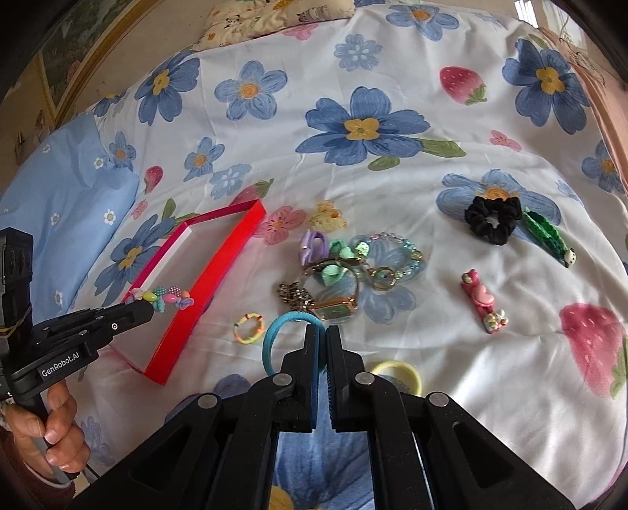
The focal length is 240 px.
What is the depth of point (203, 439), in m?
0.048
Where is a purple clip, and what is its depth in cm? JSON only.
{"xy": [311, 243], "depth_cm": 26.4}
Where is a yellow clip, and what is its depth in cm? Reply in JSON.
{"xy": [327, 216], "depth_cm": 27.6}
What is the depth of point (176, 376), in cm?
19.7
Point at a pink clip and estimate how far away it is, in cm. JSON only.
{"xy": [482, 302], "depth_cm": 16.3}
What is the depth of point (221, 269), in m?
0.281
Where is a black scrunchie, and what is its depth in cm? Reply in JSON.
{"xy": [492, 219], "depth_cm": 21.4}
